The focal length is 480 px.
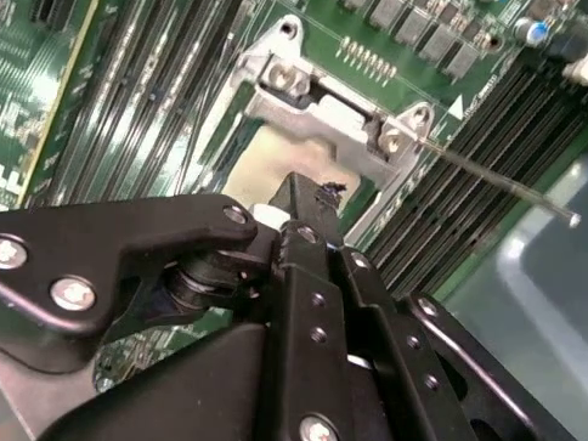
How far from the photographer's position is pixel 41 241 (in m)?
0.07

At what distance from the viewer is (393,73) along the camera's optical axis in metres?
0.17

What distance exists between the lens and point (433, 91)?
0.561 feet

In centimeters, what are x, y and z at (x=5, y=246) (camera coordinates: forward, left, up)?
(6.7, 4.2, -0.4)

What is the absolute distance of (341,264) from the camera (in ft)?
0.41

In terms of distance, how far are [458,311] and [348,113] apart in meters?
0.10

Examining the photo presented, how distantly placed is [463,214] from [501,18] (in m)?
0.07

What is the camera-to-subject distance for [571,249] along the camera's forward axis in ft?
0.59

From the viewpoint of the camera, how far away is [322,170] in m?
0.17

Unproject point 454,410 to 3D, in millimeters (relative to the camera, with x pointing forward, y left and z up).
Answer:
(82, -27, -32)

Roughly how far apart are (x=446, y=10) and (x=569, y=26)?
0.133 ft

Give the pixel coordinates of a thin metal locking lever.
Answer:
(503, 186)

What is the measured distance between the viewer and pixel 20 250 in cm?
6.8

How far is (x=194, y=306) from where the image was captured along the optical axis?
0.10 metres

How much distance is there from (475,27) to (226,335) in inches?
5.34

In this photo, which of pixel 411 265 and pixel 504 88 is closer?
pixel 504 88

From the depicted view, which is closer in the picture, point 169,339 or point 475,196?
point 475,196

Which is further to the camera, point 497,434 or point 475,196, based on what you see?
point 475,196
